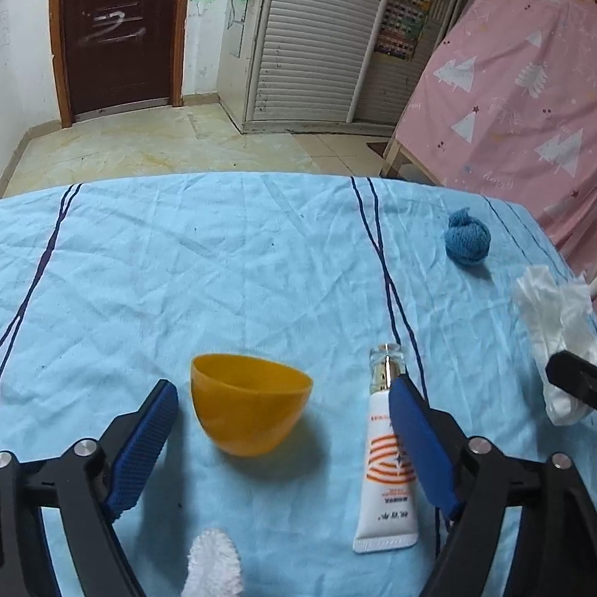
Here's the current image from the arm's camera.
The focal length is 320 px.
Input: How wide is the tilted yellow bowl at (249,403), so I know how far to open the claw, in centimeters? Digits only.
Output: 4
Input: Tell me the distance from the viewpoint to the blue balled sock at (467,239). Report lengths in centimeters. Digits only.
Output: 19
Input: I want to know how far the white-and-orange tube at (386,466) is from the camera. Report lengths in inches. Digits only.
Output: 4
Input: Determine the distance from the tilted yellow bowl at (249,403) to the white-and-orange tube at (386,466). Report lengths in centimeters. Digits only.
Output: 6
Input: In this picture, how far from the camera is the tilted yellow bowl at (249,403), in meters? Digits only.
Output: 0.09
